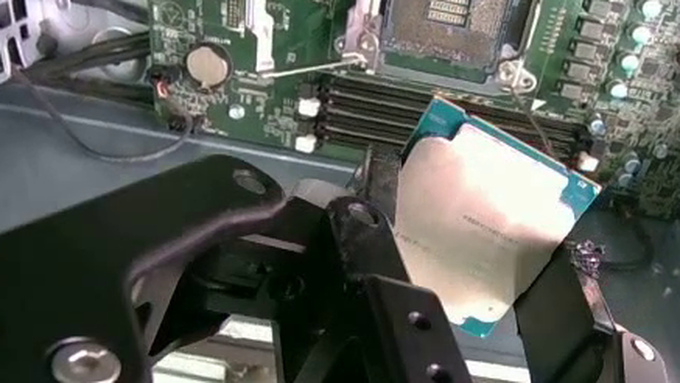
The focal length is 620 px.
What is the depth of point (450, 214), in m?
0.142
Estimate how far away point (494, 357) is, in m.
0.230
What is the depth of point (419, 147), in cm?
13.7
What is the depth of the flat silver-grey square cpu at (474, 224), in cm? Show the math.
True size ≈ 4.0 cm
Opposite edges: (399, 181), (543, 264)
Size in the image = √((543 - 399)² + (264 - 181)²) = 166 px
Depth = focal length · true size / size in the image = 620 · 4.0 / 166 = 14.9 cm
